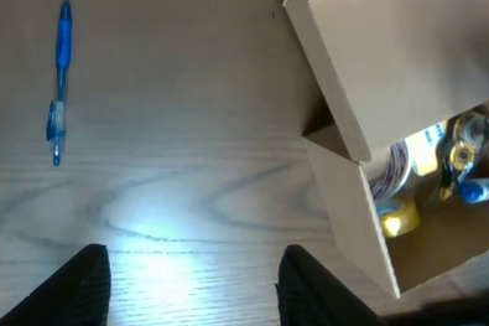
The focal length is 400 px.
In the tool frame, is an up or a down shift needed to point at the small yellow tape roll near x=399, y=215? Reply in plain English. In the gripper's own frame, pointing straight at the small yellow tape roll near x=399, y=215 requires the gripper to move down.
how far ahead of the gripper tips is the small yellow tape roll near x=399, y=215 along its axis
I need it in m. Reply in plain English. To be level with the small yellow tape roll near x=399, y=215, the gripper must still advance 0.239 m.
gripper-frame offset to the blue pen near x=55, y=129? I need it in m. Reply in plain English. Measured from the fingertips in the gripper's own frame, the blue pen near x=55, y=129 lies 0.120 m left, 0.090 m down and 0.247 m forward.
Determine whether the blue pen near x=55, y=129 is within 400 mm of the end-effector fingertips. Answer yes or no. Yes
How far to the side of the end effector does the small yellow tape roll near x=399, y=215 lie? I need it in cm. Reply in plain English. I need to move sideways to line up with the small yellow tape roll near x=399, y=215, and the move is 20.2 cm right.
